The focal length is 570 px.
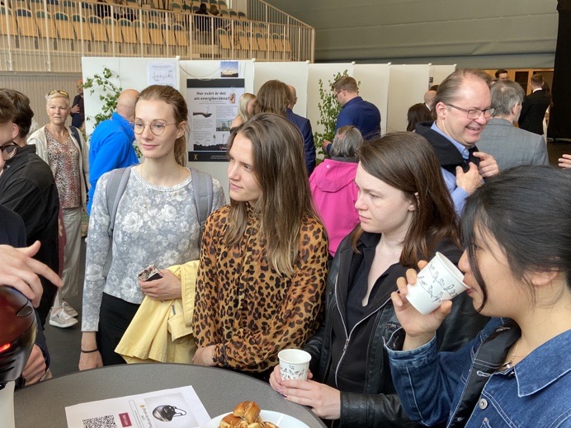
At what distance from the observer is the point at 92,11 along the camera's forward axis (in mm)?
10798

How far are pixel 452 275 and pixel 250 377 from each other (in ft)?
2.39

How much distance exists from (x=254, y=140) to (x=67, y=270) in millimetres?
2895

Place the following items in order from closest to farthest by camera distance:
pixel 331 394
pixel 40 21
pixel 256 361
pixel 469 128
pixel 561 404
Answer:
pixel 561 404
pixel 331 394
pixel 256 361
pixel 469 128
pixel 40 21

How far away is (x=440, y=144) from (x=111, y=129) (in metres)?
2.52

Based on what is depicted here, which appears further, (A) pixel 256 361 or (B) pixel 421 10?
(B) pixel 421 10

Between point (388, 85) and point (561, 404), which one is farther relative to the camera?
point (388, 85)

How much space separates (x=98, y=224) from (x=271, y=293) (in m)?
0.80

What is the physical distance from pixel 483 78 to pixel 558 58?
1145 centimetres

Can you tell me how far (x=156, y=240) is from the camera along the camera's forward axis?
84.4 inches

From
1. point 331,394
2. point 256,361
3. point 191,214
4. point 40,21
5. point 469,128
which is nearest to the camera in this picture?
point 331,394

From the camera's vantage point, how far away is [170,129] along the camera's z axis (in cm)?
219

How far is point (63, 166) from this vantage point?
4.20 metres

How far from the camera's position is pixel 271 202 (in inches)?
73.2

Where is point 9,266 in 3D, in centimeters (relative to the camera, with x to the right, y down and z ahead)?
(-54, 10, 107)

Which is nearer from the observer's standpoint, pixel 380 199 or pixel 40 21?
pixel 380 199

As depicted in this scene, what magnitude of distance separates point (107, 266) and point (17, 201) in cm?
63

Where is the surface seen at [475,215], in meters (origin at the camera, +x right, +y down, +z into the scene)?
(0.34, 0.00, 1.07)

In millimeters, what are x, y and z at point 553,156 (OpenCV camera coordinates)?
(5375, -1167, 11999)

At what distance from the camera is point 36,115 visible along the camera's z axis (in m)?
9.32

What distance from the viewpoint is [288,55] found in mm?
15299

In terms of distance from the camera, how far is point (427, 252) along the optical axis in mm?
1654

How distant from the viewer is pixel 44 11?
9728mm
